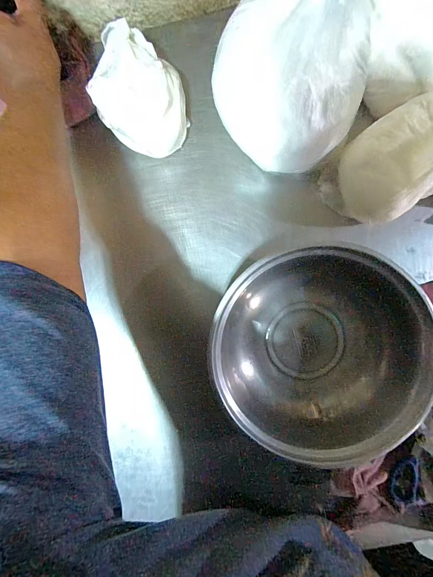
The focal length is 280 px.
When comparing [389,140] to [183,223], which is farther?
[183,223]

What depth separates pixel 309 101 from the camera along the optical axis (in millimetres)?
283

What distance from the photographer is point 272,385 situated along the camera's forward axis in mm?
419

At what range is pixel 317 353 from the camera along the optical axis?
0.425 metres

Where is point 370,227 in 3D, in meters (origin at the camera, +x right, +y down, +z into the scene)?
(0.227, -0.090, 0.407)

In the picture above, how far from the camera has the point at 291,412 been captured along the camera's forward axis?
412 millimetres

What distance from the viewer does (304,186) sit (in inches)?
16.13

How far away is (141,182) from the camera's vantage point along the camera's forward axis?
42.0 centimetres

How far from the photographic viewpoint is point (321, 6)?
22.6 cm

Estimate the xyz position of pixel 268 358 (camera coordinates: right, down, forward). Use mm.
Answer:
(81, 108, 427)

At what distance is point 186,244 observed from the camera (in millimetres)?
424

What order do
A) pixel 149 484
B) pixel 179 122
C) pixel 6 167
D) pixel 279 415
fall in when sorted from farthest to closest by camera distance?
pixel 149 484
pixel 279 415
pixel 179 122
pixel 6 167

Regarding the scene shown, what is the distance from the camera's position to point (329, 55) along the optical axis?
256mm

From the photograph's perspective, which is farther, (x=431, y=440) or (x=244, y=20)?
(x=431, y=440)

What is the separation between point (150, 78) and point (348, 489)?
61.3cm

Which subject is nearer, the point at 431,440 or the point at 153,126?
the point at 153,126

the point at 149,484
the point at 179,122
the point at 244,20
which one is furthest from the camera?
the point at 149,484

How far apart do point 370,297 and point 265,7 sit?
1.148 feet

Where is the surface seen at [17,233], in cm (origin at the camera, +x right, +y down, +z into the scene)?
(-14.6, -4.1, 20.2)

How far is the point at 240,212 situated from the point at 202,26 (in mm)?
287

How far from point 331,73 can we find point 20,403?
0.371 metres

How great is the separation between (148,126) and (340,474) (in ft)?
1.816

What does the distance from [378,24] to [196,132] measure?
10.11 inches
